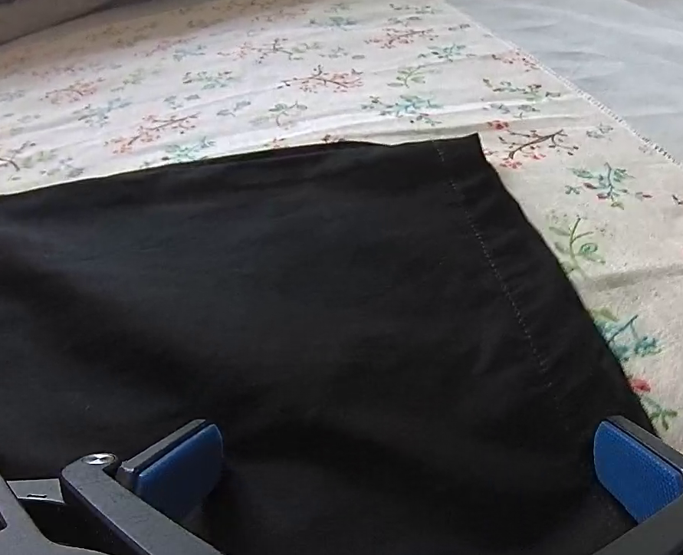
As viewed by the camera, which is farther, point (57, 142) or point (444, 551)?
point (57, 142)

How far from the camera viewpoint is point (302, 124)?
1.015 ft

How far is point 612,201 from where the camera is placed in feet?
0.753

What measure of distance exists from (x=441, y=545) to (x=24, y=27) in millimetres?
733

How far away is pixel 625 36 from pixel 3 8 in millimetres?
700

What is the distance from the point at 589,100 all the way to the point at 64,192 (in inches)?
11.93

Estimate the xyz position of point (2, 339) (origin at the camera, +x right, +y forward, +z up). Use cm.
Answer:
(-13.3, 19.4, -2.3)

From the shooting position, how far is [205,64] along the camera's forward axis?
0.410 m

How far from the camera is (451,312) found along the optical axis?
0.182 meters

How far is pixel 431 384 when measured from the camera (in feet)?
0.526

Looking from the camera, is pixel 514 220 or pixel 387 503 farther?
pixel 514 220

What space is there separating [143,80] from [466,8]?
29.1 cm

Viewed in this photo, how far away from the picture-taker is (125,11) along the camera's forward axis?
0.612 metres

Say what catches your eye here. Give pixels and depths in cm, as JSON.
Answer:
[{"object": "stitched hem", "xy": [508, 278], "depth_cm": 19.1}, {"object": "black pants", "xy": [195, 309], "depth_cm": 19.4}, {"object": "floral sheet", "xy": [226, 93], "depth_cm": 35.8}]

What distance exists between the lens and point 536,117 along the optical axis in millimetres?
299

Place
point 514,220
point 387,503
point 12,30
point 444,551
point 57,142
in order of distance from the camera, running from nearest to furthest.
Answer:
point 444,551 < point 387,503 < point 514,220 < point 57,142 < point 12,30

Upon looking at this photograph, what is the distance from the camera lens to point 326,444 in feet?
0.491

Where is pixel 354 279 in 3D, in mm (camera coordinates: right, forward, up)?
(4, 198, -1)
